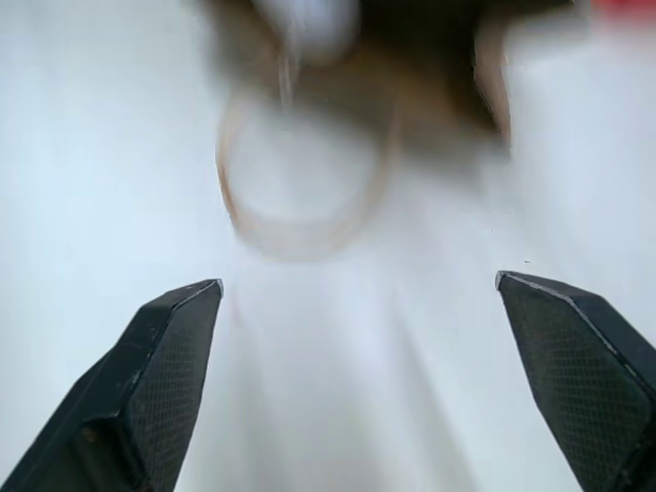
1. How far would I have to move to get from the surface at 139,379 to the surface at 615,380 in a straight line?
Taking depth into account, the surface at 139,379 and the surface at 615,380 are 7.2 centimetres apart.
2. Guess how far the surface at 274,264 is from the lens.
From where the picture was taken, the surface at 274,264 is about 20.3 centimetres away.
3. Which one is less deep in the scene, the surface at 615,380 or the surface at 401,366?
Measured from the camera, the closer of the surface at 615,380 and the surface at 401,366 is the surface at 615,380.
